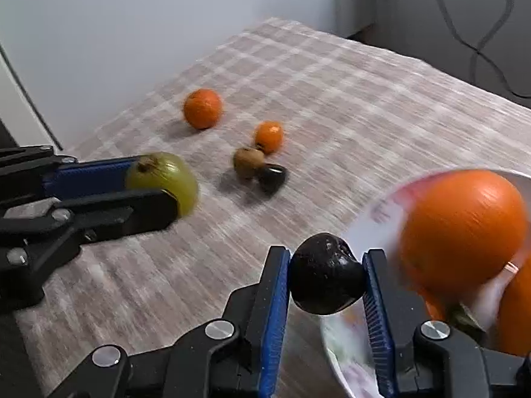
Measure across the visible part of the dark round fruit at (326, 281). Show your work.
Physical span ≈ 2.5 cm
Edges: (300, 244), (345, 308)
Span in the image = √((345 - 300)² + (308 - 244)²) = 78 px
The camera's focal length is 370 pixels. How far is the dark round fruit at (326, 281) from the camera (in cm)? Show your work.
Distance = focal length · physical span / span in the image = 370 · 2.5 / 78 = 11.9 cm
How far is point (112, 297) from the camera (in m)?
0.230
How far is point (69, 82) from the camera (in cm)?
36.1
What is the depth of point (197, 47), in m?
0.479
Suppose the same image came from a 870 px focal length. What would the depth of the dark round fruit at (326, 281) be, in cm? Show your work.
Distance = focal length · physical span / span in the image = 870 · 2.5 / 78 = 27.9 cm
